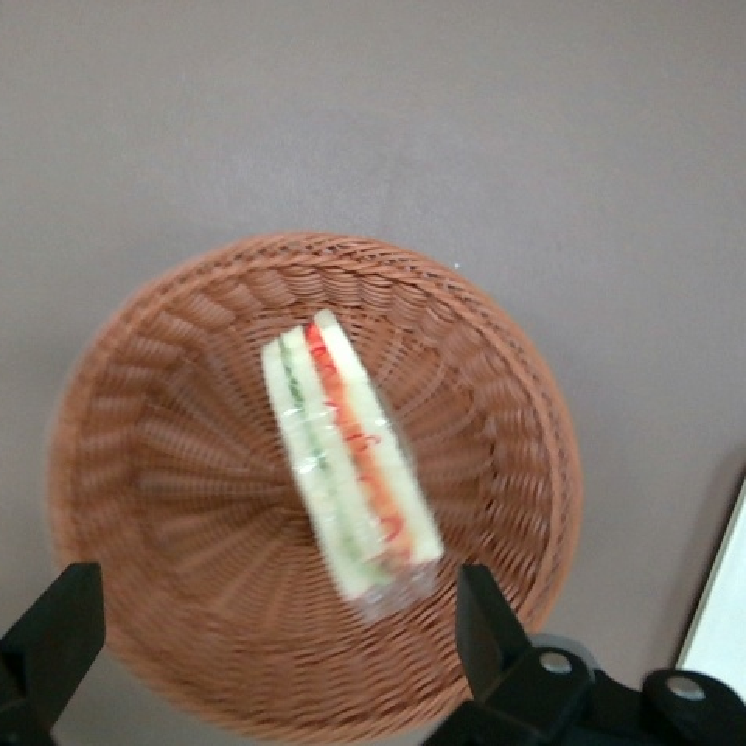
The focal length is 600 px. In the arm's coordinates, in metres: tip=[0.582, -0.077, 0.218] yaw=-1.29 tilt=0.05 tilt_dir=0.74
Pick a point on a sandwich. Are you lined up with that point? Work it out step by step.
Sandwich: at (348, 460)
Going straight down, the gripper lands at: (307, 463)
Offset right in the picture: about 0.019 m
Offset up in the picture: about 0.003 m
Picture right, in the arm's axes = (cos(yaw), sin(yaw)) = (cos(-1.29), sin(-1.29)) = (0.277, -0.961)
Picture up, in the arm's axes = (-sin(yaw), cos(yaw)) = (0.961, 0.277)
Move = offset right * picture right + offset up * picture up = 0.019 * (0.277, -0.961) + 0.003 * (0.961, 0.277) = (0.008, -0.017) m
Target = tip + move = (0.582, -0.077) + (0.008, -0.017) = (0.590, -0.094) m
Distance to move = sqrt(0.008^2 + (-0.017)^2) = 0.019 m
Lined up (within 0.02 m)? 0.019 < 0.02, so yes
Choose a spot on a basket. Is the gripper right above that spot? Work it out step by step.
Basket: at (154, 434)
Going straight down, the gripper lands at: (307, 463)
Offset right in the picture: about -0.100 m
Offset up in the picture: about -0.002 m
Picture right, in the arm's axes = (cos(yaw), sin(yaw)) = (cos(-1.29), sin(-1.29)) = (0.277, -0.961)
Picture up, in the arm's axes = (-sin(yaw), cos(yaw)) = (0.961, 0.277)
Move = offset right * picture right + offset up * picture up = -0.100 * (0.277, -0.961) + (-0.002) * (0.961, 0.277) = (-0.030, 0.096) m
Target = tip + move = (0.582, -0.077) + (-0.030, 0.096) = (0.552, 0.019) m
Distance to move = sqrt((-0.030)^2 + 0.096^2) = 0.101 m
Lined up (within 0.02 m)? 0.101 >= 0.02, so no
